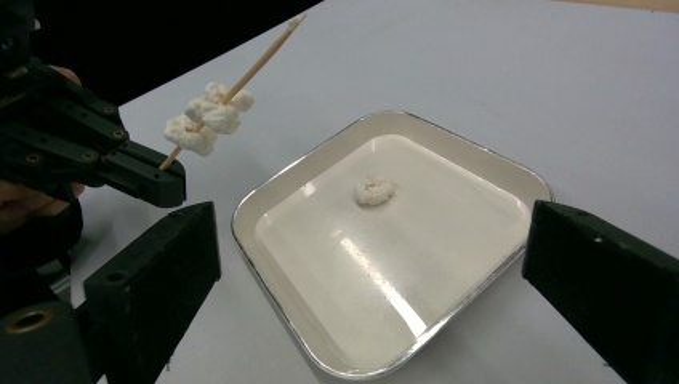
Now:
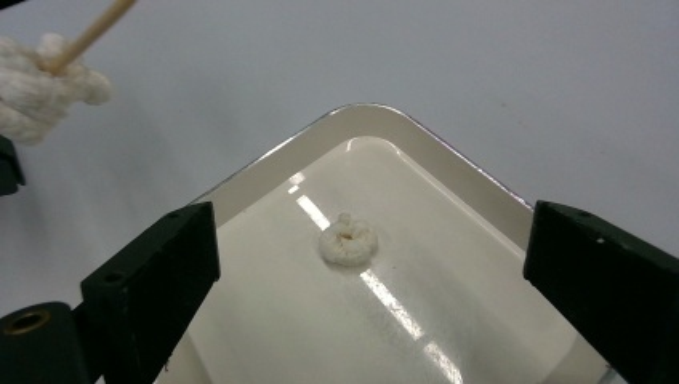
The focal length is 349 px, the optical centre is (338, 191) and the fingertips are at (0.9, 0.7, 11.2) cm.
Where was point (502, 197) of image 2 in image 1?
[489, 159]
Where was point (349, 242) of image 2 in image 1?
[373, 188]
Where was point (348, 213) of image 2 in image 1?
[372, 173]
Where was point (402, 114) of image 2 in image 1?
[410, 115]
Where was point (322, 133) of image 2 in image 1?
[355, 133]
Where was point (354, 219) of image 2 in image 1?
[377, 175]
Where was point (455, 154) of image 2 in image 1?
[451, 135]
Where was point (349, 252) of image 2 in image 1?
[373, 192]
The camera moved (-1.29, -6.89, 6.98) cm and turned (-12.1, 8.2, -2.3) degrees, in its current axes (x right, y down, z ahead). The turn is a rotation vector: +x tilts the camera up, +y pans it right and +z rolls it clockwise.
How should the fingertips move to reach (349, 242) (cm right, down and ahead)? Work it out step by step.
Match in image 1: (373, 188)
Lens distortion: small
With the camera's turn undone = (373, 188) rotated by (12.1, -8.2, 2.3) degrees = (325, 114)
Parallax in y = 114 - 242 = -128 px
Pixels from centre = 114 - 191 = -77 px
Depth = (focal length * move down - pixels from centre * move ahead) / parallax = (349 * (-6.89) - (-77) * 6.98) / (-128) = (-2404.61 - (-537.46)) / (-128) = -1867.15 / (-128) = 14.6 cm
Right of the camera = (x - centre x) * depth / focal length = (349 - 338) * 14.6 / 349 = 0.5 cm
Down from the camera = (y - centre y) * depth / focal length = (242 - 191) * 14.6 / 349 = 2.1 cm
Offset = (right, down, depth) - fingertips = (0.5, 2.1, 14.6) - (0.9, 0.7, 11.2) = (-0.4, 1.4, 3.4) cm
Would the fingertips close on that exact spot? no
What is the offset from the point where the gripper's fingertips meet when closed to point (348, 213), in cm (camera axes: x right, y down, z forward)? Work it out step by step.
Match in image 1: (372, 173)
Lens distortion: small
With the camera's turn undone = (372, 173) rotated by (12.1, -8.2, 2.3) degrees = (324, 98)
Parallax in y = 98 - 213 = -115 px
Pixels from centre = 98 - 191 = -93 px
Depth = (focal length * move down - pixels from centre * move ahead) / parallax = (349 * (-6.89) - (-93) * 6.98) / (-115) = (-2404.61 - (-649.14)) / (-115) = -1755.47 / (-115) = 15.3 cm
Right of the camera = (x - centre x) * depth / focal length = (348 - 338) * 15.3 / 349 = 0.4 cm
Down from the camera = (y - centre y) * depth / focal length = (213 - 191) * 15.3 / 349 = 1.0 cm
Offset = (right, down, depth) - fingertips = (0.4, 1.0, 15.3) - (0.9, 0.7, 11.2) = (-0.5, 0.3, 4.1) cm
Would the fingertips close on that exact spot? no
